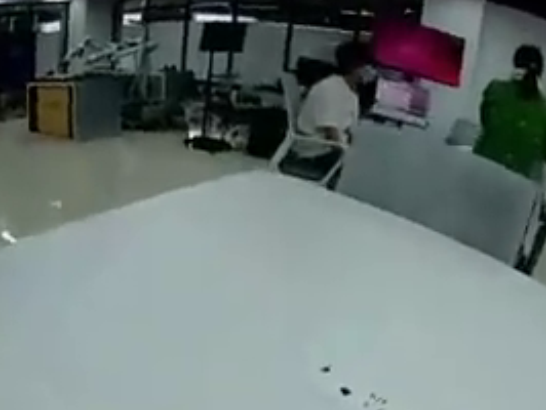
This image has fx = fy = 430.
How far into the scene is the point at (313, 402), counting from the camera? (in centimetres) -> 36.3
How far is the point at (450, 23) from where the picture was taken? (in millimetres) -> 4029
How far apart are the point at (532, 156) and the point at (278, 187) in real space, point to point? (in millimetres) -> 1569
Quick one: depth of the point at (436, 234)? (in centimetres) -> 90.2
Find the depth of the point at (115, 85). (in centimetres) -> 457.5
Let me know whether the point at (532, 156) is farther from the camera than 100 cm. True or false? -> true
